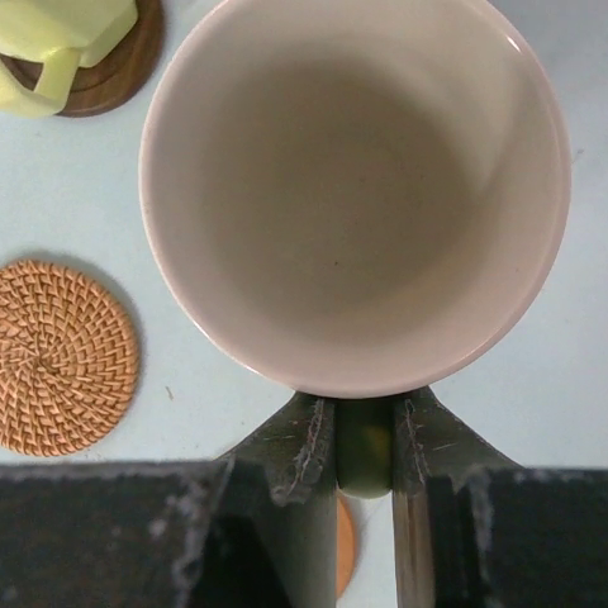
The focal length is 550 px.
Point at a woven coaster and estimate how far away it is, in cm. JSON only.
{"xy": [42, 342], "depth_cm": 27.2}
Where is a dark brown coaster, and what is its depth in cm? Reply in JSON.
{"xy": [109, 82], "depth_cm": 26.6}
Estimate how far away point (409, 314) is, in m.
0.118
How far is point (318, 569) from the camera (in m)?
0.066
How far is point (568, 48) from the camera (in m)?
0.264
